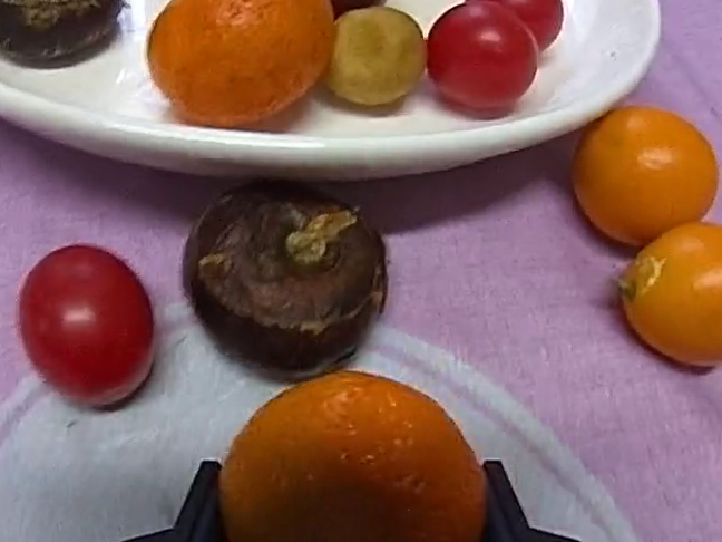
- If the camera were centred on the dark brown fruit at (284, 276) and should pan to centre the red tomato at (85, 323), which pan direction would be an error, left or right?
= right
- If I exchange the positions of the dark brown fruit at (284, 276) and the red tomato at (85, 323), which way does the dark brown fruit at (284, 276) travel in this photo, left or right?
= left
- Which side of the photo, bottom or top, should a crop start from so that the dark brown fruit at (284, 276) disappears before the orange at (353, 500)?
= top
